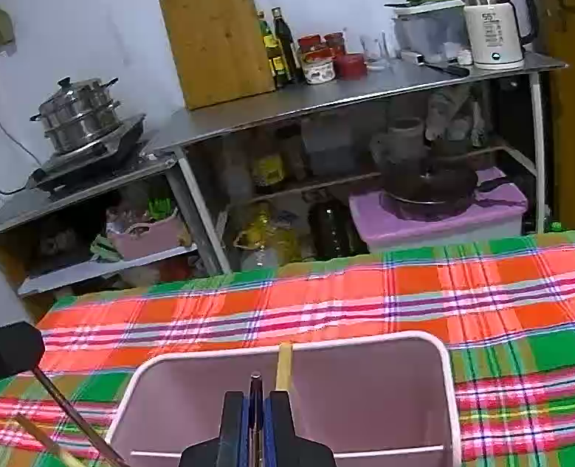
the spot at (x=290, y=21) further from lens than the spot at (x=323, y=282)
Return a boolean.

true

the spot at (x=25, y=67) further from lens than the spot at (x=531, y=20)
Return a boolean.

true

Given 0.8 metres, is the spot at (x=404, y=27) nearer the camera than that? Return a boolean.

false

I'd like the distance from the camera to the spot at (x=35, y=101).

around 1.52 metres

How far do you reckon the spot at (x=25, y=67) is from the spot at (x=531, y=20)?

around 1.70 metres

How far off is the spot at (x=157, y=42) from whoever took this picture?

around 1.46 metres

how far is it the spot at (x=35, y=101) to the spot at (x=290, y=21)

around 1.00 metres

